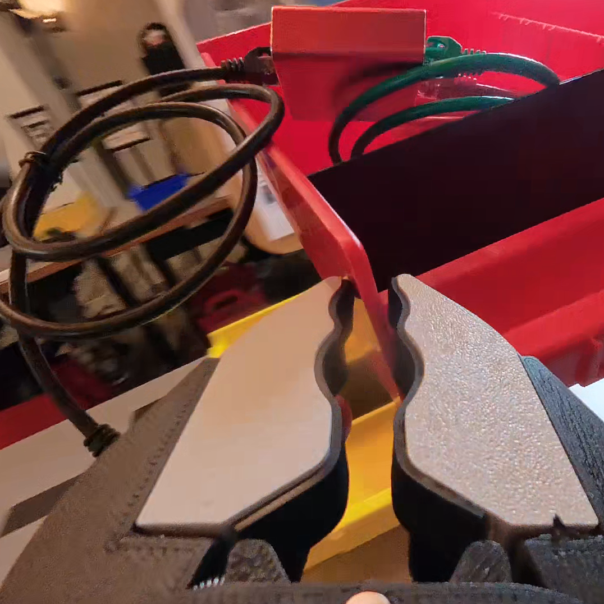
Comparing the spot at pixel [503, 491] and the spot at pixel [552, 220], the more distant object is the spot at pixel [552, 220].
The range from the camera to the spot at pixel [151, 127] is 265 cm.
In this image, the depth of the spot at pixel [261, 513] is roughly 7 cm.
